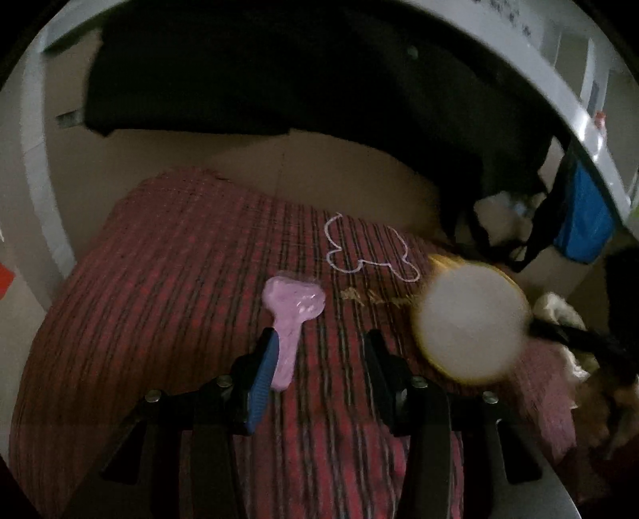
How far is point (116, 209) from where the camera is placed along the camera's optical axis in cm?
18.6

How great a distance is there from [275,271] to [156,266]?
0.324 ft

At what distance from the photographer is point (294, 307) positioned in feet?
0.576

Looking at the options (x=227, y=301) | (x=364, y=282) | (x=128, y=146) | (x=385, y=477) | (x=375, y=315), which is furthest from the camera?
(x=128, y=146)

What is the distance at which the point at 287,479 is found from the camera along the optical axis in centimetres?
9.2

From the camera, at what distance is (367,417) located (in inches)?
5.02

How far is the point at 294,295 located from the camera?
184 mm

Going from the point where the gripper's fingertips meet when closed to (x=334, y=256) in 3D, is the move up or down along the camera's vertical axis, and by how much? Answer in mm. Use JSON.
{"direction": "up", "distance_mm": 48}

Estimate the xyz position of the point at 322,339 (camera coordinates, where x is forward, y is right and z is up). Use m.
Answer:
(0.162, 0.001, -0.047)

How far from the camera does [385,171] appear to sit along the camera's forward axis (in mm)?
286

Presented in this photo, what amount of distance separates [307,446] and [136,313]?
0.139m

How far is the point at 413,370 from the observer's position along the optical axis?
15.9 centimetres

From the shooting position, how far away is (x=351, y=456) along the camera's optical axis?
10.8cm

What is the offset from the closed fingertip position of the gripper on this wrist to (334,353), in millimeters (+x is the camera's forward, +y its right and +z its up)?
(27, 10, -20)

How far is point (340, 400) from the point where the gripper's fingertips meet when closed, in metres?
0.046

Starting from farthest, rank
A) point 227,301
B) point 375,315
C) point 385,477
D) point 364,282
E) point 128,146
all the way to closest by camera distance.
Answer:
point 128,146 > point 364,282 > point 375,315 > point 227,301 > point 385,477

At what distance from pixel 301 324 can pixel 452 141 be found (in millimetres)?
243

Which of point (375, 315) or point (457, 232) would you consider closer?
point (375, 315)

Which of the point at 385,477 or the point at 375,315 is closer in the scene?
the point at 385,477

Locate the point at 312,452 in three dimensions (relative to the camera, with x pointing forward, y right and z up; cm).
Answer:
(10.6, -0.4, -9.8)

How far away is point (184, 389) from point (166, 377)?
0.013m

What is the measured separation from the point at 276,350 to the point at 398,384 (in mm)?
58

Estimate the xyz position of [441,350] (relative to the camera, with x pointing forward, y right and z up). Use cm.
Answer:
(15.5, 8.7, -5.8)

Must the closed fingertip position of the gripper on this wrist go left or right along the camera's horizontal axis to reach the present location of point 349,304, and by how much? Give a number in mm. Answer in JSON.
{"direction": "right", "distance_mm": 23}

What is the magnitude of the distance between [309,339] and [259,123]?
23.5cm

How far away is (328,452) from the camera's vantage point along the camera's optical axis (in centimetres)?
10.8
